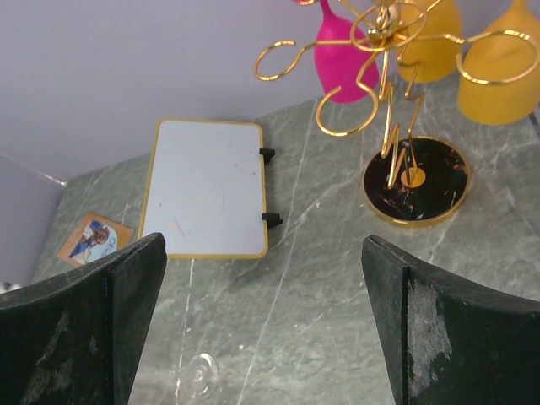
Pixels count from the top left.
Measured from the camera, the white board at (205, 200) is 58.7 cm away.
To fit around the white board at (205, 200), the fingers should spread 20.8 cm.
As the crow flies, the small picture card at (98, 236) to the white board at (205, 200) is 37.5 cm.
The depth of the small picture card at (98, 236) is 79.1 cm.
